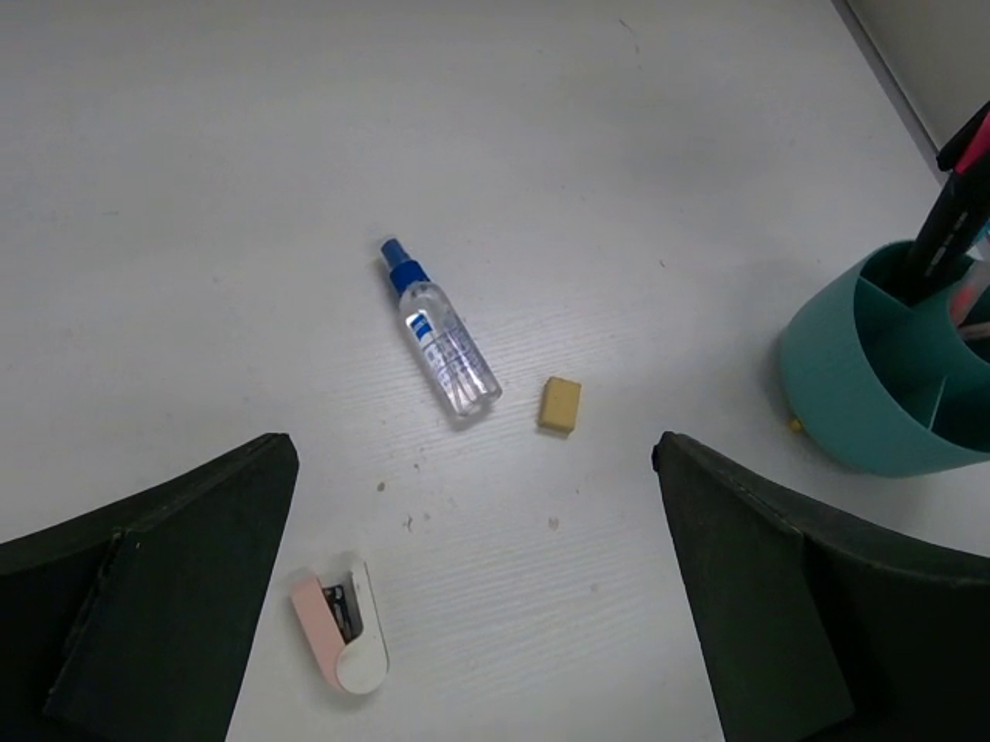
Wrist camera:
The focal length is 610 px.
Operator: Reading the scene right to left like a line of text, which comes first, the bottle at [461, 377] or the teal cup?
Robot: the teal cup
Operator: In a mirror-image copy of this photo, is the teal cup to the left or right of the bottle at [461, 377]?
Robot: left
